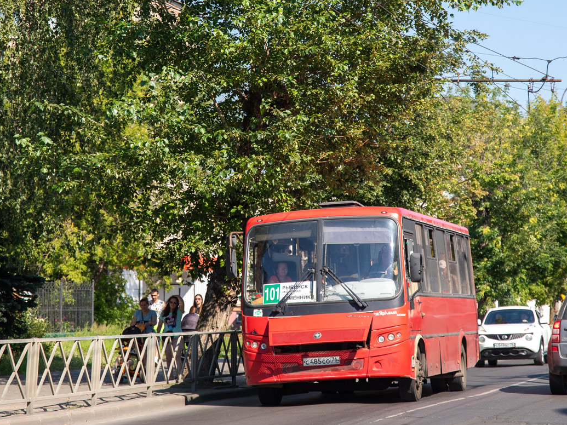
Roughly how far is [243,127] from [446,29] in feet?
18.1

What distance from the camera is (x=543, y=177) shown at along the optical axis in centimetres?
4225

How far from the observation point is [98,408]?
13.0m

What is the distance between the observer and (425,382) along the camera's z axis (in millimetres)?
17071

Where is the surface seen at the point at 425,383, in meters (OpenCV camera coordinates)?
(3.27, 3.93, 19.30)

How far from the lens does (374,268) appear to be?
549 inches

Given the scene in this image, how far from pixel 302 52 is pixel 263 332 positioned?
18.2ft

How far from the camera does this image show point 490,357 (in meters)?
26.0

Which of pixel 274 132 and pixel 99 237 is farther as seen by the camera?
pixel 99 237

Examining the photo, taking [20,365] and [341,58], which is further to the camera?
[341,58]

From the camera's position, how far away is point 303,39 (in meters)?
17.1

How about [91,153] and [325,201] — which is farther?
[325,201]

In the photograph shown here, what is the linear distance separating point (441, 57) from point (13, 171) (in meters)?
10.1

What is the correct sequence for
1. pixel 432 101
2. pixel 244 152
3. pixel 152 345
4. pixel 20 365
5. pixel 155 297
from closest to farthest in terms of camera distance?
pixel 20 365 < pixel 152 345 < pixel 244 152 < pixel 432 101 < pixel 155 297

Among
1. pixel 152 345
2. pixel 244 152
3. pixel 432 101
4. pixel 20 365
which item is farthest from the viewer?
pixel 432 101

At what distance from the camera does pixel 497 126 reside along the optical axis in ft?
128

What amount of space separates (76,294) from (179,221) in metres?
15.1

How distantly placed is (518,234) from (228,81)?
2320 cm

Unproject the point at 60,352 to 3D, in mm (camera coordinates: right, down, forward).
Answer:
(-3262, 2051, 12545)

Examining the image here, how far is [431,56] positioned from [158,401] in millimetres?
10388

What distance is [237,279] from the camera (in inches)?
725

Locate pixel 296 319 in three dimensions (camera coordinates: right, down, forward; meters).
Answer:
(0.21, 1.73, 13.75)

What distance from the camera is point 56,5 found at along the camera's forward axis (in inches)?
762
